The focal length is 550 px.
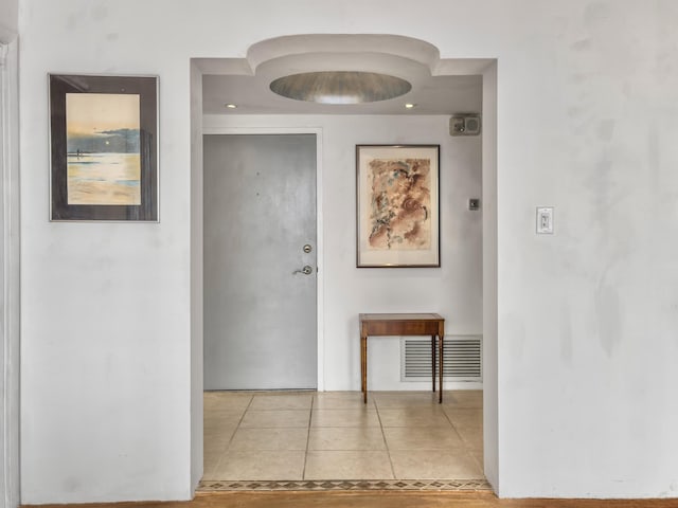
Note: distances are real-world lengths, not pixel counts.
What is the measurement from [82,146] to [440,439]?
249 centimetres

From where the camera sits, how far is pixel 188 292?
249 centimetres

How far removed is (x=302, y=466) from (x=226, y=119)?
2715 millimetres

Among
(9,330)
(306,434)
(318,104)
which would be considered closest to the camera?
(9,330)

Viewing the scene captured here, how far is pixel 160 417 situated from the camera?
8.16 feet

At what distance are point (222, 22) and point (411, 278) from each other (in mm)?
2548

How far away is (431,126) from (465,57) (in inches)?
76.0

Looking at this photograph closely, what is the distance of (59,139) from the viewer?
2.43 metres

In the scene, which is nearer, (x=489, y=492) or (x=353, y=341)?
(x=489, y=492)

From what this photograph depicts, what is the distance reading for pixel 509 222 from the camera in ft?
8.27

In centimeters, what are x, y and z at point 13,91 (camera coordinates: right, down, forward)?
(-141, -70, 238)

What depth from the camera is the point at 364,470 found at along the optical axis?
2832mm

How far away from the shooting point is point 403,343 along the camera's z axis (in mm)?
4395

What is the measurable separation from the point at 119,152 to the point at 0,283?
74 cm

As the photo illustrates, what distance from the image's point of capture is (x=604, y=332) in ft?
8.30

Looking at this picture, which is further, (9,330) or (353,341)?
(353,341)

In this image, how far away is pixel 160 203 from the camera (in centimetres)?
248

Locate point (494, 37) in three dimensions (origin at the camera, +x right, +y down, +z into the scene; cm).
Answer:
(70, -98, 249)

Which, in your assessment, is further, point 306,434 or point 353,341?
point 353,341

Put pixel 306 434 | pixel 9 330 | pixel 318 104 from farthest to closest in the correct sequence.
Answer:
pixel 318 104, pixel 306 434, pixel 9 330

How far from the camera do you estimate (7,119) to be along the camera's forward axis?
235 cm

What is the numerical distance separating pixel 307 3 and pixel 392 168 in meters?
2.05

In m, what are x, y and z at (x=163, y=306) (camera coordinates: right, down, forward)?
(-0.79, 0.24, 2.49)
